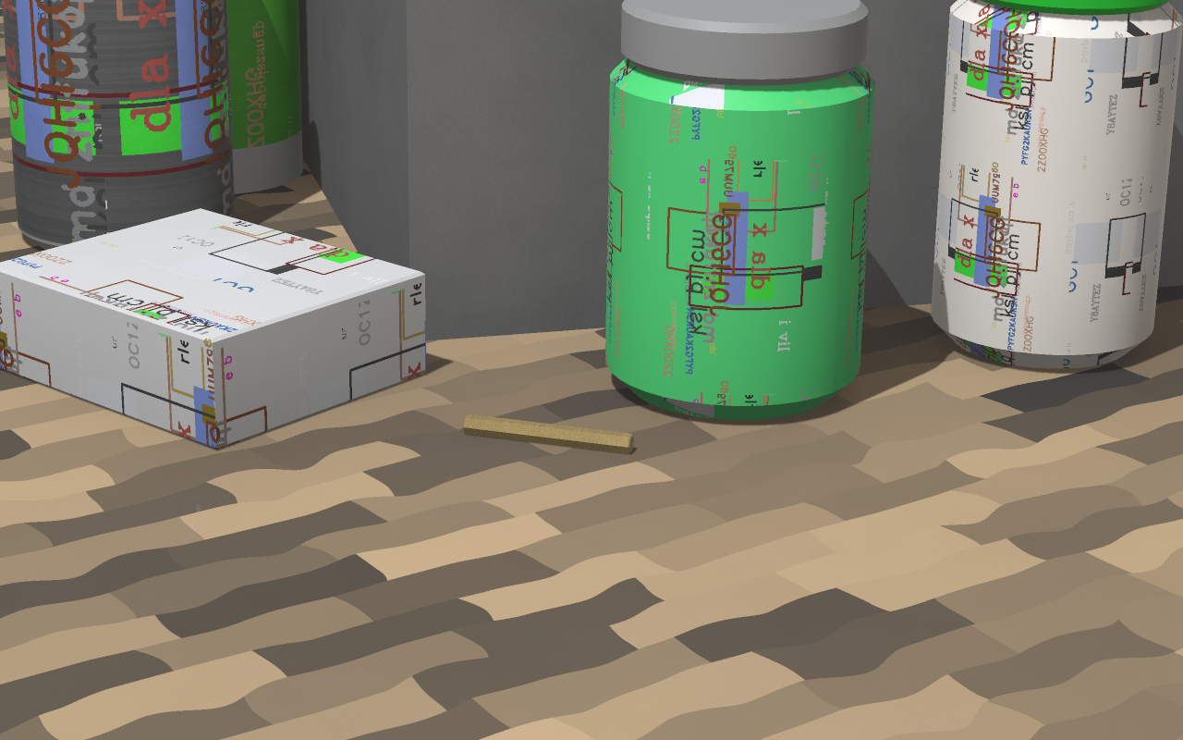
The spot at pixel (213,37) sits 0.729 m from the camera.
The distance from the jar at pixel (738,203) to the box at pixel (211,325) is 0.130 m.
The camera sees the jar at pixel (738,203) at a depth of 0.592 m.
The camera depth at the box at pixel (211,325) is 0.593 m.
